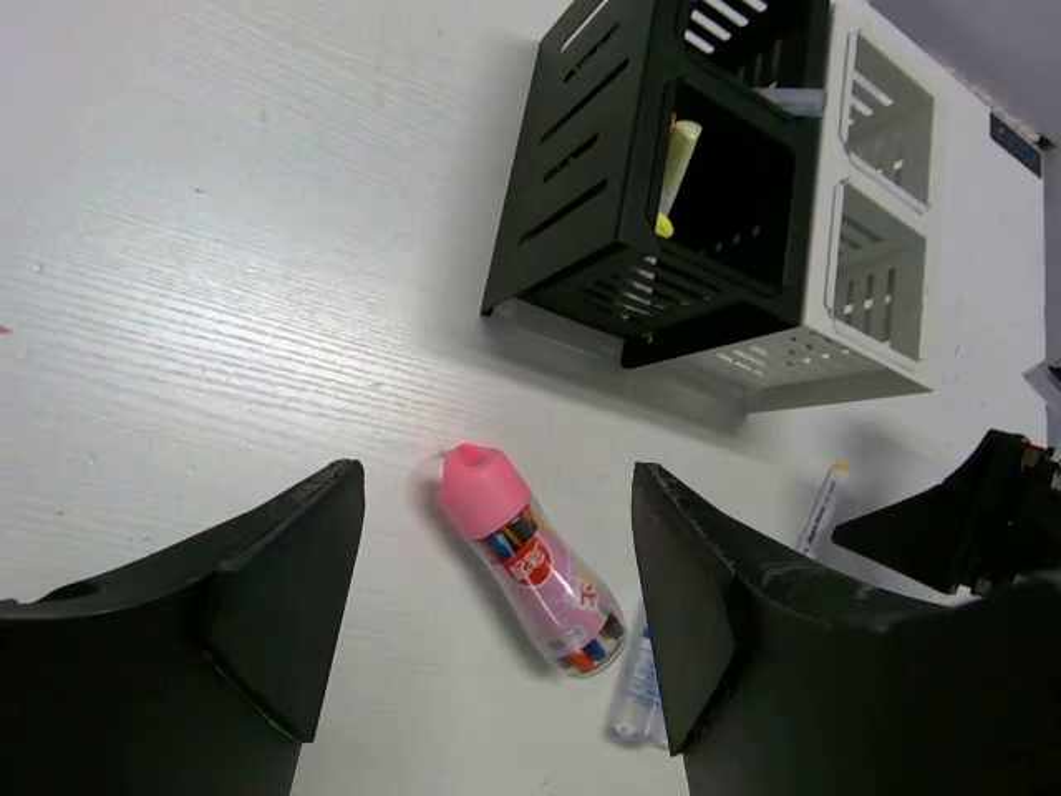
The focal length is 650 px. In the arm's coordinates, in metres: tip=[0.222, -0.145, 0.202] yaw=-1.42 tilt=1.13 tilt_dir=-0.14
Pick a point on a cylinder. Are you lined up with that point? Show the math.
Cylinder: at (531, 564)
Spot straight below the gripper: (304, 494)
Error right in the image ≈ 0.101 m
Error up in the image ≈ -0.035 m
Image right, in the arm's axes = (cos(yaw), sin(yaw)) = (cos(-1.42), sin(-1.42)) = (0.150, -0.989)
Image up, in the arm's axes = (-sin(yaw), cos(yaw)) = (0.989, 0.150)
Move = error right × image right + error up × image up = 0.101 × (0.150, -0.989) + (-0.035) × (0.989, 0.150) = (-0.019, -0.105) m
New position = tip + move = (0.222, -0.145) + (-0.019, -0.105) = (0.203, -0.250) m
Distance to move = √((-0.019)² + (-0.105)²) = 0.107 m
Lined up (within 0.02 m)? 0.107 ≥ 0.02, so no
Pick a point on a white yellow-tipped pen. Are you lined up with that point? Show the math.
White yellow-tipped pen: at (680, 166)
Spot straight below the gripper: (304, 494)
Error right in the image ≈ 0.132 m
Error up in the image ≈ 0.147 m
Image right, in the arm's axes = (cos(yaw), sin(yaw)) = (cos(-1.42), sin(-1.42)) = (0.150, -0.989)
Image up, in the arm's axes = (-sin(yaw), cos(yaw)) = (0.989, 0.150)
Move = error right × image right + error up × image up = 0.132 × (0.150, -0.989) + 0.147 × (0.989, 0.150) = (0.165, -0.108) m
New position = tip + move = (0.222, -0.145) + (0.165, -0.108) = (0.387, -0.253) m
Distance to move = √(0.165² + (-0.108)²) = 0.197 m
Lined up (within 0.02 m)? 0.197 ≥ 0.02, so no
